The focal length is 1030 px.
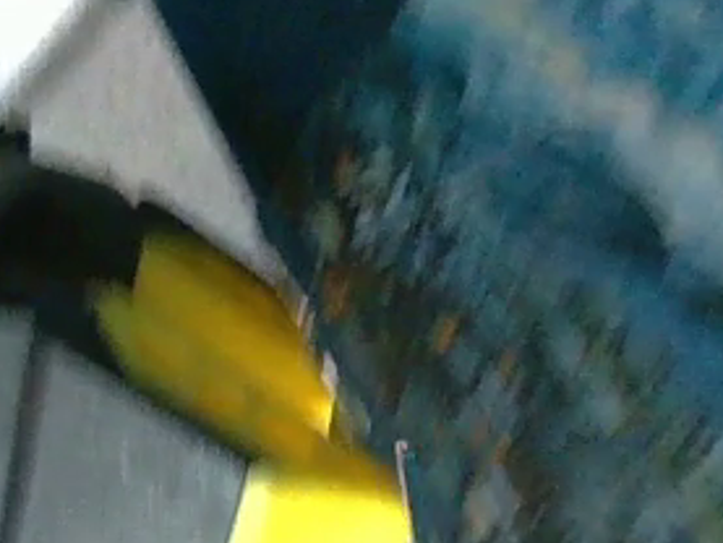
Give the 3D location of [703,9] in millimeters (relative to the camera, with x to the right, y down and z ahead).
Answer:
(53, -41, 157)

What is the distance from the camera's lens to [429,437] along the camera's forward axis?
140mm

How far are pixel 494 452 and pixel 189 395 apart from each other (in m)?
0.048

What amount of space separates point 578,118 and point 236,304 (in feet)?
0.235

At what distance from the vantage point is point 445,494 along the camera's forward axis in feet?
0.439

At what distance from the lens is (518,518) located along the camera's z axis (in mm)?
126

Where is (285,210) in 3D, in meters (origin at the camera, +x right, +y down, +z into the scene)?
(-0.012, -0.010, 0.166)

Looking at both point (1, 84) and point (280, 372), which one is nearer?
point (1, 84)

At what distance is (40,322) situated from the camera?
146mm

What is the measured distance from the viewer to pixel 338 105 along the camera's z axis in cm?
17.2

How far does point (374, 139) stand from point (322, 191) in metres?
0.012

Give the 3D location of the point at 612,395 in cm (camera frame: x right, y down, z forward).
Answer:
(3.2, 1.6, 12.8)

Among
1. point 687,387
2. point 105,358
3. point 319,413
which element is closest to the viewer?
point 687,387

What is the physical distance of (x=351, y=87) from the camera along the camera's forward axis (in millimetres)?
173

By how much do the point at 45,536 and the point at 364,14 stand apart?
0.327ft

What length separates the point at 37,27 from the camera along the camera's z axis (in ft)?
0.446

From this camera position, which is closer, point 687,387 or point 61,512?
point 687,387

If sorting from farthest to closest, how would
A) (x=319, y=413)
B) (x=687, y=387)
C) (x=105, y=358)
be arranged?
1. (x=319, y=413)
2. (x=105, y=358)
3. (x=687, y=387)

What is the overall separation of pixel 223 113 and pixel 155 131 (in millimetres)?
192

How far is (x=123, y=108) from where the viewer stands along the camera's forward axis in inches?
14.98

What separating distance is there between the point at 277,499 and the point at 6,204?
0.219 feet

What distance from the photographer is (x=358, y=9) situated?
0.181m
